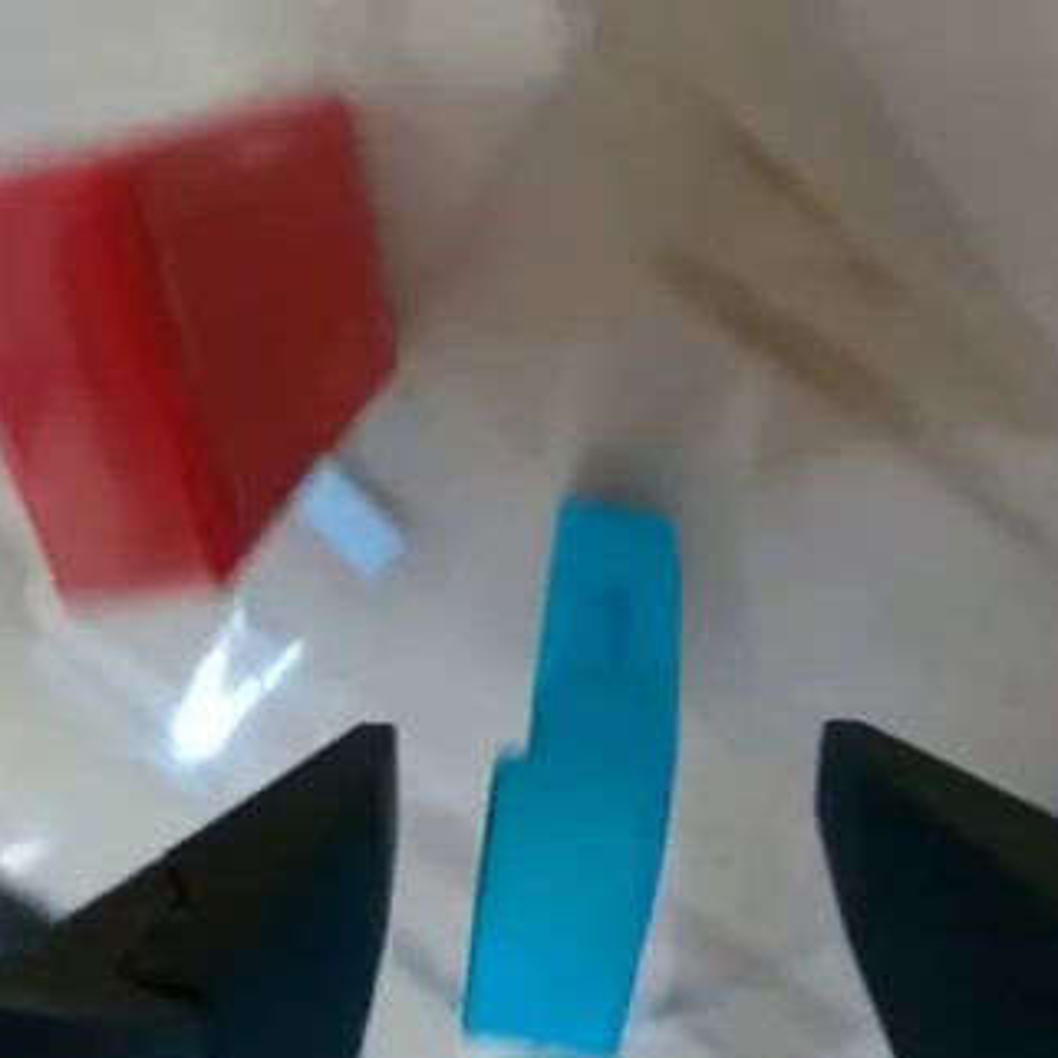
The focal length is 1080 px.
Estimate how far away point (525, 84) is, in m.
0.125
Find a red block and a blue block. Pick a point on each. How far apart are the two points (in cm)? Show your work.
Red block: at (153, 265), depth ~ 7.9 cm
Blue block: at (578, 809), depth ~ 10.7 cm
Difference across the image ~ 5.6 cm
Depth difference = 10.7 - 7.9 = 2.8 cm
Straight-line distance = sqrt(difference across the image**2 + depth difference**2) = sqrt(5.6**2 + 2.8**2) = 6.3 cm
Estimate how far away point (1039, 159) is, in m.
0.121
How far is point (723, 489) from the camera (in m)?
0.145
